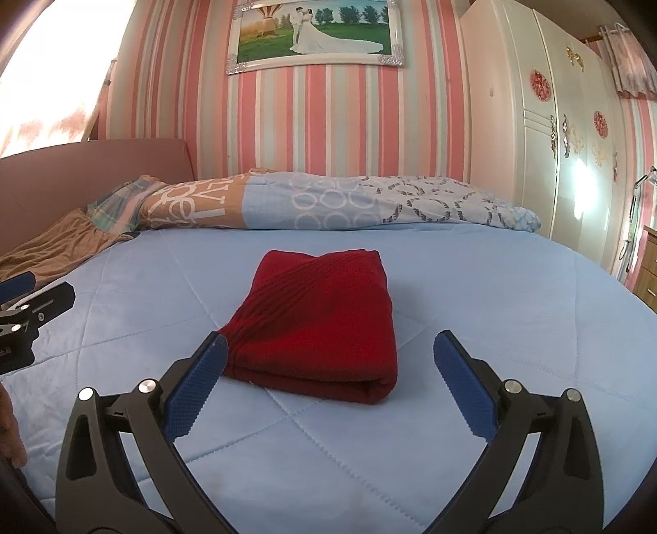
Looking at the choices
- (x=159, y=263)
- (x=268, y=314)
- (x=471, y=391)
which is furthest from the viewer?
(x=159, y=263)

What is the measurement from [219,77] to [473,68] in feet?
6.439

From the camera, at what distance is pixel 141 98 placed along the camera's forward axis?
110.9 centimetres

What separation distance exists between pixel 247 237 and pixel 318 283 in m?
0.546

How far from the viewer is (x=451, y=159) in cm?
164.4

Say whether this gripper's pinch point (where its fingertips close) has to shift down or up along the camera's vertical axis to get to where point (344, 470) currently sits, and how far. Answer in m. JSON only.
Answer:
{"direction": "down", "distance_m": 0.136}

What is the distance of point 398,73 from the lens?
4.686 ft

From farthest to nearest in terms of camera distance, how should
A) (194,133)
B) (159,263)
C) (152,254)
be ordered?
(194,133) > (152,254) > (159,263)

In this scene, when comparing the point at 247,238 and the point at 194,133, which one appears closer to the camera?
the point at 247,238

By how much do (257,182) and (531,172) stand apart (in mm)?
1500

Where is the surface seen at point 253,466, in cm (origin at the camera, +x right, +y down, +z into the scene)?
(-6.4, 17.3, 15.6)

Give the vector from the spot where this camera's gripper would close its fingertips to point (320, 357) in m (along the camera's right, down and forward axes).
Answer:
(-0.010, 0.059, 0.114)

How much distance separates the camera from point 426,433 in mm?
188

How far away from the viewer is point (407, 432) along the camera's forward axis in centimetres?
19.2

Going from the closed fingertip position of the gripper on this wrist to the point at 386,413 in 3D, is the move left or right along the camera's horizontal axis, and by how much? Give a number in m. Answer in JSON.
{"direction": "right", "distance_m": 0.056}

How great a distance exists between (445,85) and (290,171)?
4.526ft

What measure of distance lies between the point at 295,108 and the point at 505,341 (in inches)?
73.04

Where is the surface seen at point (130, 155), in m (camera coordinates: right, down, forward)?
(-1.226, -0.660, 1.106)

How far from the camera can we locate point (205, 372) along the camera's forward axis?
85mm

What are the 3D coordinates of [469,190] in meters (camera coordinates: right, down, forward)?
(0.709, -0.364, 1.109)

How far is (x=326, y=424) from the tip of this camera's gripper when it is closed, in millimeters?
140

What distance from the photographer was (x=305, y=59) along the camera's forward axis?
1414mm

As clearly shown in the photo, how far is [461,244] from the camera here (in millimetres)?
730

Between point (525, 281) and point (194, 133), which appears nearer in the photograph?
point (525, 281)

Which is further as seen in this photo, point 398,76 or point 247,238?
point 398,76

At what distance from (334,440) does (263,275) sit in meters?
0.241

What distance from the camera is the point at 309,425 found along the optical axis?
0.205 m
